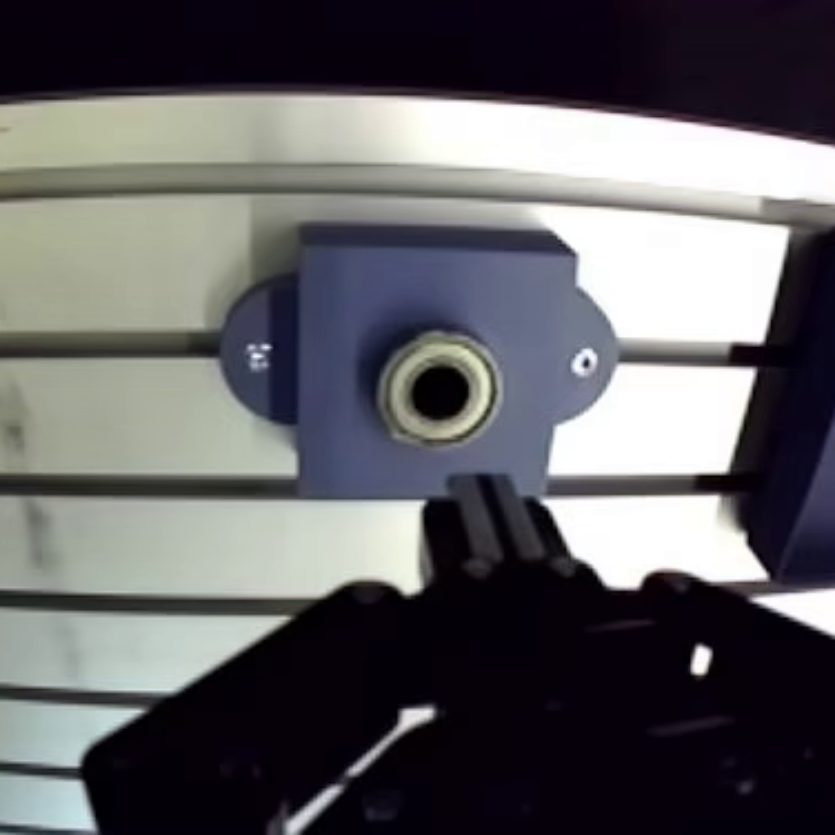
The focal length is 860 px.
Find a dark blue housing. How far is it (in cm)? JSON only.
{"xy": [347, 356], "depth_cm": 22.8}
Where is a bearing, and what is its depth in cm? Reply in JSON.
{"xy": [436, 394], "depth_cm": 23.0}
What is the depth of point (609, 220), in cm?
23.9
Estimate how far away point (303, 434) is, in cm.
23.8
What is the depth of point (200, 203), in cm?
23.2
